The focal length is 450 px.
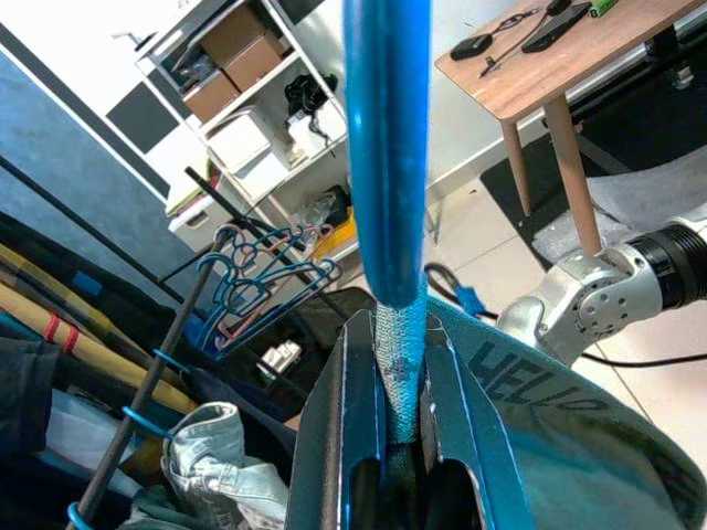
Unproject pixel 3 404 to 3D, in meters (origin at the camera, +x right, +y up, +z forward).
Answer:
(-0.360, -0.143, 0.455)

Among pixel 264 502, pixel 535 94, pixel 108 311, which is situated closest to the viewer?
pixel 264 502

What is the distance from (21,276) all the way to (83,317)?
9.3 centimetres

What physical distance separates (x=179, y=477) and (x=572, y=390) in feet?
1.702

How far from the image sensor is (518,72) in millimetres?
1055

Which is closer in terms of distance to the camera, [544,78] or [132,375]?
[132,375]

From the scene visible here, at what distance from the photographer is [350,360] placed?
8.0cm

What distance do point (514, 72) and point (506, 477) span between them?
3.852 ft

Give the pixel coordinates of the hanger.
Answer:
[387, 145]

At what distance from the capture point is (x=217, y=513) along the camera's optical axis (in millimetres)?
510

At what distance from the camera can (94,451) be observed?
528mm

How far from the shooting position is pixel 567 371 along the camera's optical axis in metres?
0.140

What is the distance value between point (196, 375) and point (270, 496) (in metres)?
0.231

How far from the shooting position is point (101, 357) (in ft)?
1.916

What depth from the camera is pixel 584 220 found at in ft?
4.279

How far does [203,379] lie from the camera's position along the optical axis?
64.9cm

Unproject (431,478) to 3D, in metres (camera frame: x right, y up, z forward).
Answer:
(0.011, -0.032, 0.067)

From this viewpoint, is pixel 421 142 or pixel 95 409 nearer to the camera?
pixel 421 142
